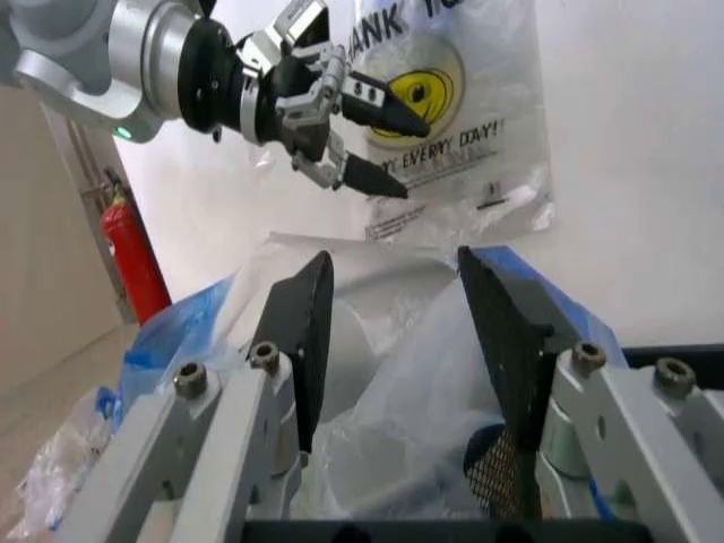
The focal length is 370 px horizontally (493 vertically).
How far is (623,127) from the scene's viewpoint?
0.43 meters

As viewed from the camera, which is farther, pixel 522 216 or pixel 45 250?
pixel 45 250

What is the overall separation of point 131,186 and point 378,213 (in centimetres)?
70.6

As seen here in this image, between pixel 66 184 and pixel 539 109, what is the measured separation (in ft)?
8.00

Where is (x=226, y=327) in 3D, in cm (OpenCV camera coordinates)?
(-10.8, 3.2, 29.8)

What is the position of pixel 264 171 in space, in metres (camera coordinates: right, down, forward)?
(-0.183, -0.150, 0.703)

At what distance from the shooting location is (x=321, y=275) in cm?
12.1

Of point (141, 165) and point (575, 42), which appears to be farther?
point (141, 165)

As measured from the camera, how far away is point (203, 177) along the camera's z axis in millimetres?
785

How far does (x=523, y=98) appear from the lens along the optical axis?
0.47 metres

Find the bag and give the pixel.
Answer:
(395,375)

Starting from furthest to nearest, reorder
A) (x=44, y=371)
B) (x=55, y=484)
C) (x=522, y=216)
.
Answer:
(x=44, y=371), (x=55, y=484), (x=522, y=216)

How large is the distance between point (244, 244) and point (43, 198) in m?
1.85

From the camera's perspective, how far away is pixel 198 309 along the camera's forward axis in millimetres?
306

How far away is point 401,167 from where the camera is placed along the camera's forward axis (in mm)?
526

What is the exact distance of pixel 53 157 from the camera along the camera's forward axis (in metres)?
1.98

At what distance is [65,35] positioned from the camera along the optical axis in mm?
277

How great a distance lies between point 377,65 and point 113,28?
0.32m
